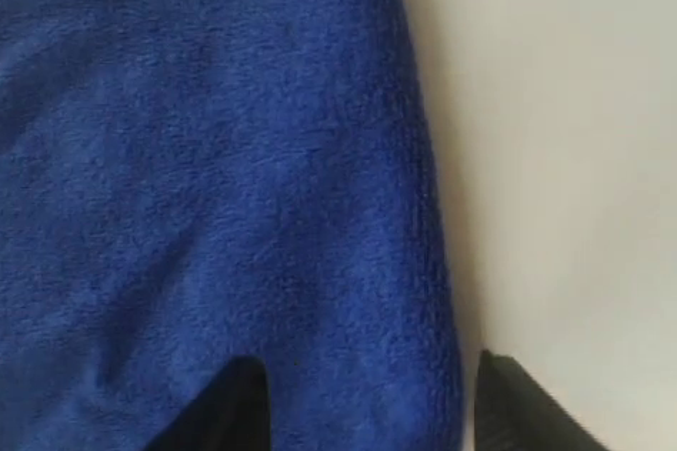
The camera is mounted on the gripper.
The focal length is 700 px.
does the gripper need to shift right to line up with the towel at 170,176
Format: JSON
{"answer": false}
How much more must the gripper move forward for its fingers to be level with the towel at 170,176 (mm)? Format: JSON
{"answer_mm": 53}
